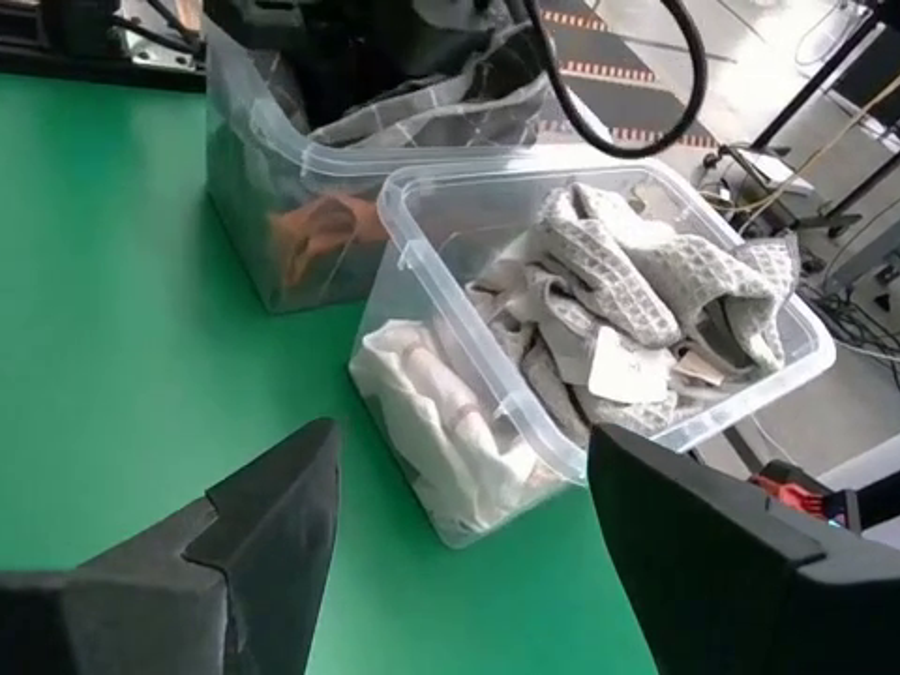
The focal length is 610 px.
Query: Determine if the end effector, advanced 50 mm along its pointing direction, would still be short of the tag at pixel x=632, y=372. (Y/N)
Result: Y
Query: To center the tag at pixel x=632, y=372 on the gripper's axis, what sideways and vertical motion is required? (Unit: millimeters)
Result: right 75 mm / down 40 mm
